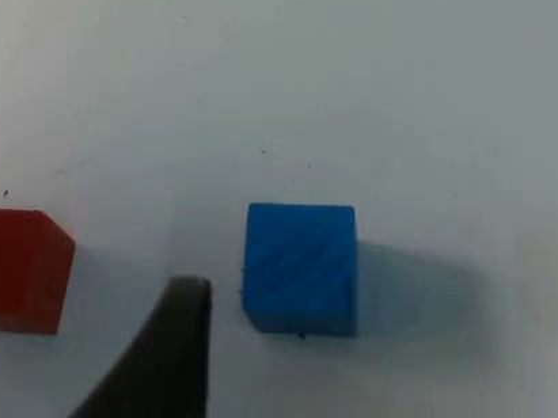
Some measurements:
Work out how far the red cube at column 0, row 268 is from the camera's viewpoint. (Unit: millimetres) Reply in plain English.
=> Seen from the camera, the red cube at column 0, row 268 lies at a depth of 390 mm.
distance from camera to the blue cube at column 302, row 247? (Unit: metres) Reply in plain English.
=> Relative to the camera, the blue cube at column 302, row 247 sits at a depth of 0.372 m.
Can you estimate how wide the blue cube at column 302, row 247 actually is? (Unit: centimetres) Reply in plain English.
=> The width of the blue cube at column 302, row 247 is 5.0 cm.
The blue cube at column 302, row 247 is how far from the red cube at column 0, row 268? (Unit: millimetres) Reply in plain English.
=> The estimated distance from the blue cube at column 302, row 247 to the red cube at column 0, row 268 is 142 mm.
